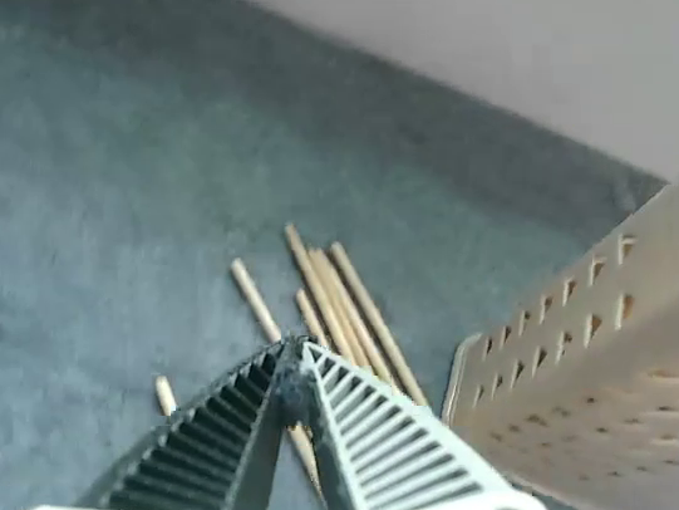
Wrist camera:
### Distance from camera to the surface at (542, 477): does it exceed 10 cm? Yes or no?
yes

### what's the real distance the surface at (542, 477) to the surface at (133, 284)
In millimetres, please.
211 mm

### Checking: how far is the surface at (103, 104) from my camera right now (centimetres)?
32.2 cm

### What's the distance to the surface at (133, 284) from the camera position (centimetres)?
26.7 cm

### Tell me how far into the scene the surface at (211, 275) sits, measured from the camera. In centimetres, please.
28.2 cm

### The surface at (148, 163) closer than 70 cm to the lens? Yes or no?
yes

